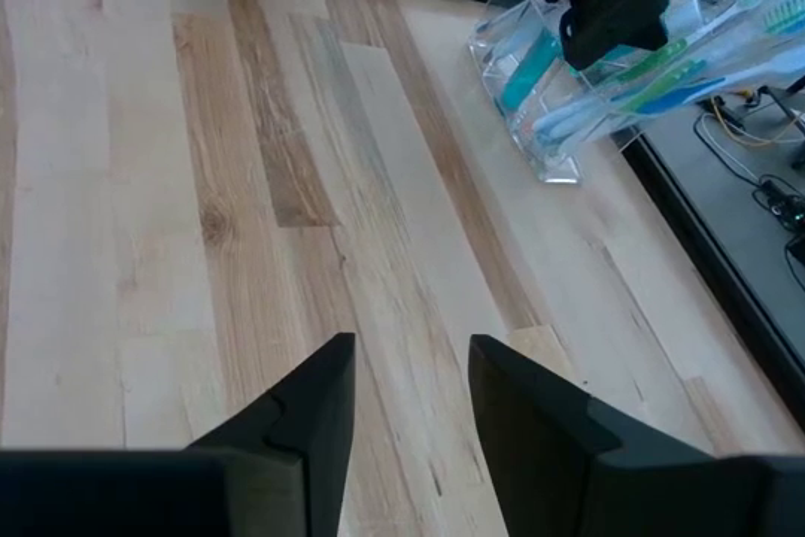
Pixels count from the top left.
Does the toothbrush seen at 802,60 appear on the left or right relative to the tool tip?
right

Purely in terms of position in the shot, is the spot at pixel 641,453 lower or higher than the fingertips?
Lower

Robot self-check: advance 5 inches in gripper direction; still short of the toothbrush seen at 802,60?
Yes

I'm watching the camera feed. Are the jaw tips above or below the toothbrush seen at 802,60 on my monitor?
Below

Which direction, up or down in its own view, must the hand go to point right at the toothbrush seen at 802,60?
up

